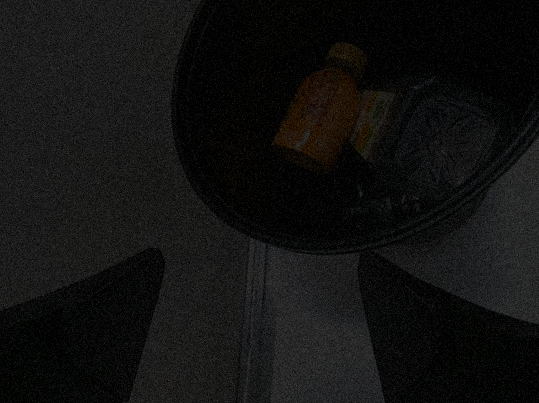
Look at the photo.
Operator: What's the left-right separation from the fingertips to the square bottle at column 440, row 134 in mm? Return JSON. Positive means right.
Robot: {"right_mm": 118}
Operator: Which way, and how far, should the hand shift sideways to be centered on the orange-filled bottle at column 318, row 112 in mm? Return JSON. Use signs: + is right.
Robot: {"right_mm": 46}
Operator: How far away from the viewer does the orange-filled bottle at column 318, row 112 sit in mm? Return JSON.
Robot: {"value_mm": 310}
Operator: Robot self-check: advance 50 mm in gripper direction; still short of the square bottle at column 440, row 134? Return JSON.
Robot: {"value": true}
